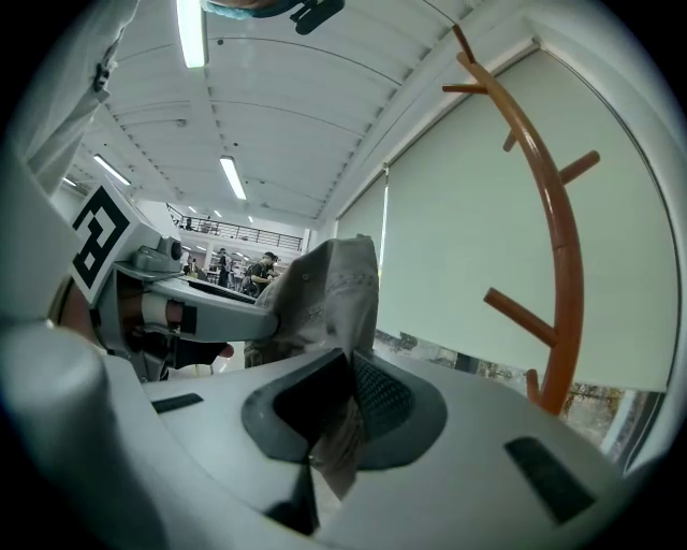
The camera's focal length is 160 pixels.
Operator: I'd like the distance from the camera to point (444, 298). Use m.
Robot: I'd estimate 0.812 metres.
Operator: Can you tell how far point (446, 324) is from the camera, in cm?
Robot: Somewhere near 77.0 centimetres.
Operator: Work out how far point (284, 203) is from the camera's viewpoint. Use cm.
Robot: Looks like 333.5 centimetres.
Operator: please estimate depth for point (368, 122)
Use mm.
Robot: The depth is 1390 millimetres.
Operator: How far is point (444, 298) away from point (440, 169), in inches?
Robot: Just about 34.1 inches.
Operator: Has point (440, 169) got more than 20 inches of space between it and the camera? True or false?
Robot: true
